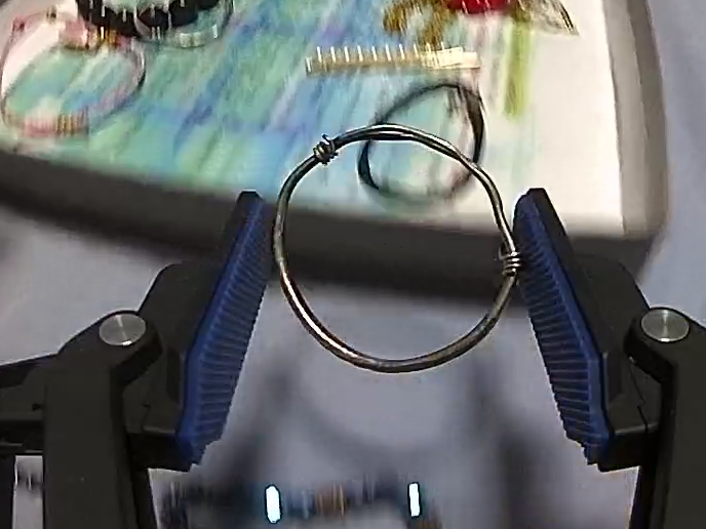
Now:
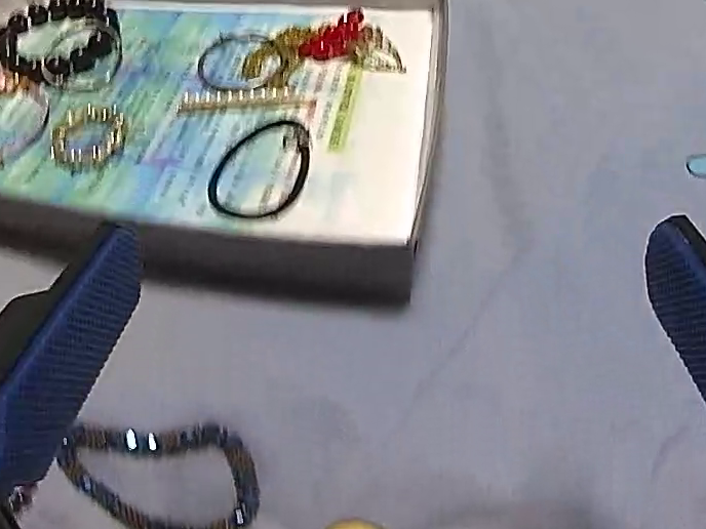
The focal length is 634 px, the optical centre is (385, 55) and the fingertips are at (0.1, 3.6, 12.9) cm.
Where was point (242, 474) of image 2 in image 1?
out of view
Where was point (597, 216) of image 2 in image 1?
out of view
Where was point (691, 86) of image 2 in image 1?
out of view
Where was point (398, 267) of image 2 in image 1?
[617, 260]
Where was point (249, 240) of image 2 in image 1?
[420, 227]
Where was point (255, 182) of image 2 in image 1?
[417, 155]
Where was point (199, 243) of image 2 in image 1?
[353, 230]
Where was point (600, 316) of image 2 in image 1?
out of view
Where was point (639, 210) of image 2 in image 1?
out of view
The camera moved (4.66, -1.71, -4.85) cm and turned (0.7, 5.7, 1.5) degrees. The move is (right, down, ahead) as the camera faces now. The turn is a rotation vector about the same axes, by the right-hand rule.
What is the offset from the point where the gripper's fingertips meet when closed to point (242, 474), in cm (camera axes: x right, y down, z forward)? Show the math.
In image 1: out of view, so can't triangulate
Depth by eye ~ 16.4 cm
Right of the camera ~ -4.5 cm
Down from the camera ~ 13.2 cm
Offset = (right, down, depth) - fingertips = (-4.5, 13.2, 16.4) - (0.1, 3.6, 12.9) = (-4.6, 9.6, 3.5) cm
Is that point where the fingertips would close? no
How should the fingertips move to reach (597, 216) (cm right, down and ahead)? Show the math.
In image 1: out of view, so can't triangulate
Depth by eye ~ 24.4 cm
Right of the camera ~ 8.7 cm
Down from the camera ~ 6.6 cm
Offset = (right, down, depth) - fingertips = (8.7, 6.6, 24.4) - (0.1, 3.6, 12.9) = (8.6, 3.0, 11.5) cm
Is that point where the fingertips would close? no
